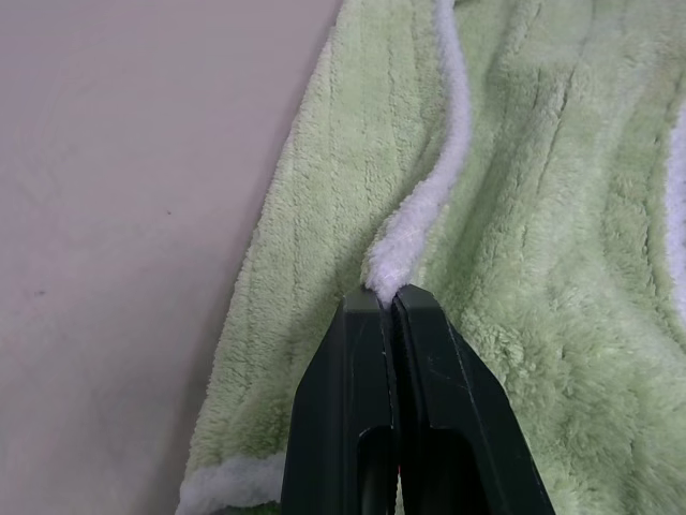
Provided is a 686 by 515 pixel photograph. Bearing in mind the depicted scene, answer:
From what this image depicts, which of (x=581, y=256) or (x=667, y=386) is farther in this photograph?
(x=581, y=256)

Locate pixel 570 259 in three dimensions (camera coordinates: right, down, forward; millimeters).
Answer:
(57, 0, 105)

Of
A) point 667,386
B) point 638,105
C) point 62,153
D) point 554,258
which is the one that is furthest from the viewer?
point 62,153

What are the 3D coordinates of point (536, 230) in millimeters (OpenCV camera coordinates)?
(48, -7, 105)

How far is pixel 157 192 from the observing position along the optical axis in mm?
159

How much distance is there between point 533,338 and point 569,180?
51mm

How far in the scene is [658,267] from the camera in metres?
0.10

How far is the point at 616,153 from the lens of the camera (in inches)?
4.87

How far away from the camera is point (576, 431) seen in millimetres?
82

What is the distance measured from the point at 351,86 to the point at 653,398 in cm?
13.5

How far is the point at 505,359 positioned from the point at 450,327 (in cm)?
2.1

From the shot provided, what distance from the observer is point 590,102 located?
13.3cm

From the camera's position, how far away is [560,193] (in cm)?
11.3

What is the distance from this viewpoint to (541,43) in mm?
160

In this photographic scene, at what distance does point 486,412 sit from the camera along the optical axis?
0.06 metres

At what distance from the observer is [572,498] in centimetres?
7.8

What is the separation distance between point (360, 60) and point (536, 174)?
90 mm

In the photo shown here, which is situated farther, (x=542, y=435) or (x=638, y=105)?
(x=638, y=105)

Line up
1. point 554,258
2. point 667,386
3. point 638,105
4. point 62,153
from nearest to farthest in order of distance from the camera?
point 667,386
point 554,258
point 638,105
point 62,153

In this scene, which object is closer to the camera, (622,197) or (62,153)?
(622,197)

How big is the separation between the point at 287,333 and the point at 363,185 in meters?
0.05

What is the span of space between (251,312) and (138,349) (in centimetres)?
4.0

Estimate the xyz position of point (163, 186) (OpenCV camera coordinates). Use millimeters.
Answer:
(-69, -28, 161)
